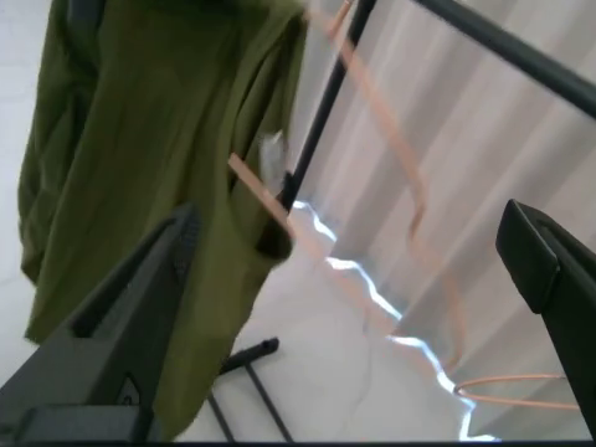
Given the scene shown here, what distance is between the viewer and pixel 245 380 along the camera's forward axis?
4.064 ft

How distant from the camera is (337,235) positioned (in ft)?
5.481

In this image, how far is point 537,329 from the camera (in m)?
1.117

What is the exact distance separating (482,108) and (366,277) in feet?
2.623

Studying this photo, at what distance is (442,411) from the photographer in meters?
1.392

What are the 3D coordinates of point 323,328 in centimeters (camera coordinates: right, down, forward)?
(9.5, 38.6, 148.0)

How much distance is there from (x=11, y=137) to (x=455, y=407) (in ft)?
6.264

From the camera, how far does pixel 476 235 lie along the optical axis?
1.198 meters

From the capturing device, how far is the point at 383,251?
1.557 metres

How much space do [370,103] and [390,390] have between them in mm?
1001

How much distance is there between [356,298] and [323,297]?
15.3cm

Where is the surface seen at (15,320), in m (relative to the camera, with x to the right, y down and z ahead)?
(-0.757, 0.262, 1.114)

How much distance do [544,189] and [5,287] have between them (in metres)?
1.510

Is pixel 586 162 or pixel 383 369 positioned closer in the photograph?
pixel 586 162

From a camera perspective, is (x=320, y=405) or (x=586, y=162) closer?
(x=586, y=162)

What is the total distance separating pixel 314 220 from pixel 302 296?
423 mm

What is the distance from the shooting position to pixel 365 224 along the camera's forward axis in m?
1.582

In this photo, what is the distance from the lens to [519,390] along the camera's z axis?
1.145 metres

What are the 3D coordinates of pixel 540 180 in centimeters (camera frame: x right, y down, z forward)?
(65.0, -11.5, 103.8)

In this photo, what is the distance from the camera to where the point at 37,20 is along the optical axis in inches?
86.38

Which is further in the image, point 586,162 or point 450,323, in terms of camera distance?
point 450,323
